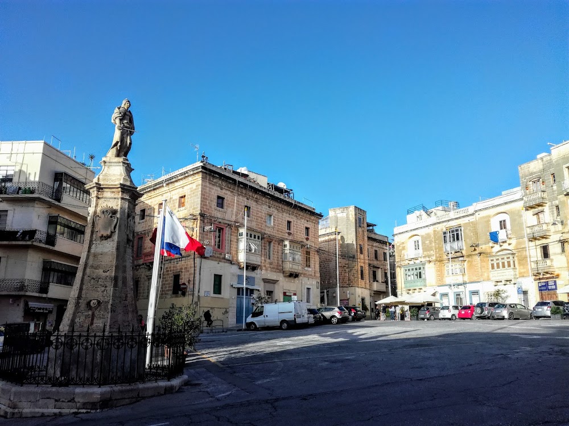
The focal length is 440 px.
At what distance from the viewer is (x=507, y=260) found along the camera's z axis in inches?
1747

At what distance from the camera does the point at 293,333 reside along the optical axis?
23.8 meters

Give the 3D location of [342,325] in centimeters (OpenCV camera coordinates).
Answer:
(397, 768, 3003)

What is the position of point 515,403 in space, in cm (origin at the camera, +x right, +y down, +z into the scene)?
(373, 308, 712)

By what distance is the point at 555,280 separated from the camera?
4009cm

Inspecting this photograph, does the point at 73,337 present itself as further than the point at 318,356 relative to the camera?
No

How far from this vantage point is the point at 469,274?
47781 mm

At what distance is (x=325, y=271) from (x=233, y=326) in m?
23.0

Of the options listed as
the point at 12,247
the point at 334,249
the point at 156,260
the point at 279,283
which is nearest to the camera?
the point at 156,260

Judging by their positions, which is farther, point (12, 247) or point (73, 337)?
point (12, 247)

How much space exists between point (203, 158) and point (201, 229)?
243 inches

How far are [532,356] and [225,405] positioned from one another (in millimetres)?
8684

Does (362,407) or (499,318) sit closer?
(362,407)

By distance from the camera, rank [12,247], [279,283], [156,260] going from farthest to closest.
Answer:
1. [279,283]
2. [12,247]
3. [156,260]

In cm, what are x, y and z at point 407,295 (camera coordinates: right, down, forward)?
(1394, 941, 5022)

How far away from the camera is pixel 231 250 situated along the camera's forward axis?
36469mm

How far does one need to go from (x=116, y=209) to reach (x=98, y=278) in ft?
5.31

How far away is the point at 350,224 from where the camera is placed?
55469 mm

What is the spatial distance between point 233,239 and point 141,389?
28.6m

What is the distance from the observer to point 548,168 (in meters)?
42.2

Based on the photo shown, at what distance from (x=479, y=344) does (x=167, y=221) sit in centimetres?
1119

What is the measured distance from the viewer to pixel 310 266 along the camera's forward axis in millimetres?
45781

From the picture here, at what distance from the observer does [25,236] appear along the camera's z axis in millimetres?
30703
